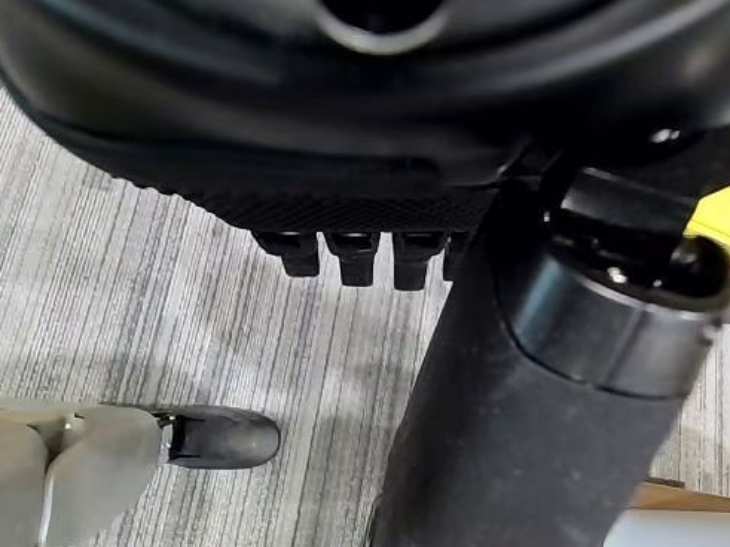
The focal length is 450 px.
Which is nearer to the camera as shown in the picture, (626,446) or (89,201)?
(626,446)

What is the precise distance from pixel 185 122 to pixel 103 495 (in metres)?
0.303

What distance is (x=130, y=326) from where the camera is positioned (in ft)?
1.694

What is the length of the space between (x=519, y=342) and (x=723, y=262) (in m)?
0.030

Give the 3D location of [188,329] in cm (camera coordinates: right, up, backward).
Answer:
(-20.4, -6.7, -53.0)

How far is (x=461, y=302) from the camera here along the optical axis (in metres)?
0.066

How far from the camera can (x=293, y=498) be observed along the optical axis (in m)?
0.511

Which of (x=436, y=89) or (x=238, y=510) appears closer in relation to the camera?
(x=436, y=89)

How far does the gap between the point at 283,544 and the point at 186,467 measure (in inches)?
5.57

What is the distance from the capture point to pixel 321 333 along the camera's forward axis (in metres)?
0.565

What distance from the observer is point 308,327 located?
0.563 m

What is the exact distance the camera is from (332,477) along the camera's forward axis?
52.5 cm

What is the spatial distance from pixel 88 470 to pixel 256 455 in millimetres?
264

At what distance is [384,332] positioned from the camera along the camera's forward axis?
587 mm

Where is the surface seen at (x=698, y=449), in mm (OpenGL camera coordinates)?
(544, -287, -678)

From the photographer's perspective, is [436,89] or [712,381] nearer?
[436,89]

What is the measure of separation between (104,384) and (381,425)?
1.036 feet

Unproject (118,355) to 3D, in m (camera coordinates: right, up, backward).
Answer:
(-0.270, -0.093, -0.505)

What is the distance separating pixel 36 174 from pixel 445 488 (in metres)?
0.614

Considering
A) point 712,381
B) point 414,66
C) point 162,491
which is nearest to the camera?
point 414,66

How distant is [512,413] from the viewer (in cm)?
6.1

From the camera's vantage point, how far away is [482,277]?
6.2 cm

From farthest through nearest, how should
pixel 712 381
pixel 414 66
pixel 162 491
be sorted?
pixel 712 381
pixel 162 491
pixel 414 66
